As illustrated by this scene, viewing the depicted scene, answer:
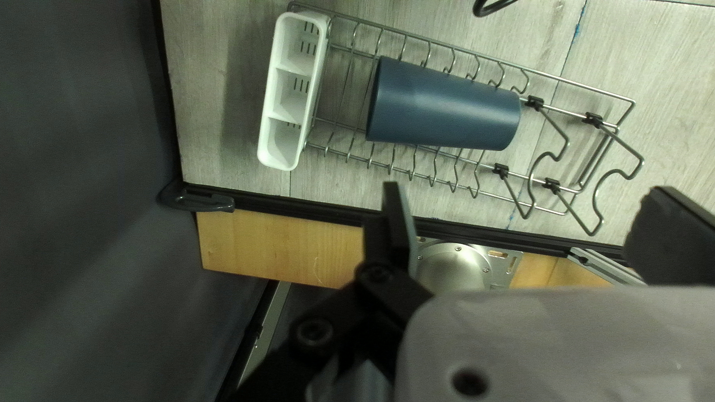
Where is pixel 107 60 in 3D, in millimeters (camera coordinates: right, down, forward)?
(-271, -154, 439)

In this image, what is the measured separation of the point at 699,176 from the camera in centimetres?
48.8

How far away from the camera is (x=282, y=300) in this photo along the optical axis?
33.48 inches

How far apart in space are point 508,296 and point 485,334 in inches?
0.45

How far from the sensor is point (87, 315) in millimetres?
417

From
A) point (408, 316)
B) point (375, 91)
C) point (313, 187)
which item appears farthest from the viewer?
point (313, 187)

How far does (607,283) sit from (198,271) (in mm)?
611

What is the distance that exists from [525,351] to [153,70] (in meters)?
0.552

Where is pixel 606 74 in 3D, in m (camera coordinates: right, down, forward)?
(0.278, -0.141, 0.444)

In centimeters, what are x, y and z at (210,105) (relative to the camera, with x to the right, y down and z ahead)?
(-18.5, -12.3, 51.7)

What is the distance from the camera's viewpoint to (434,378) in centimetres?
6.7

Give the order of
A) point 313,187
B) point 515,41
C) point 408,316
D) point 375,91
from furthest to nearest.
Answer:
point 313,187, point 515,41, point 375,91, point 408,316

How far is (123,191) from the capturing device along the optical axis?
47.0 cm

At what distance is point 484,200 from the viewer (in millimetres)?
536

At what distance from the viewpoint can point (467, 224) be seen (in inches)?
21.98

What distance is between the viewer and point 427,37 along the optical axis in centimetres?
43.9

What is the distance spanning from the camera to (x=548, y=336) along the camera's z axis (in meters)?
0.072

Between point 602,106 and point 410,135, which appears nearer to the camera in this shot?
point 410,135

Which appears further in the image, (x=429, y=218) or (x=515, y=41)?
(x=429, y=218)

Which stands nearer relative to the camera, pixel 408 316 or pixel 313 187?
pixel 408 316

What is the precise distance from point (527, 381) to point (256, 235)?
57.3 centimetres

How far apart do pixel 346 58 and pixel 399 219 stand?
38.6cm

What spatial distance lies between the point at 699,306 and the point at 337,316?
0.075 meters
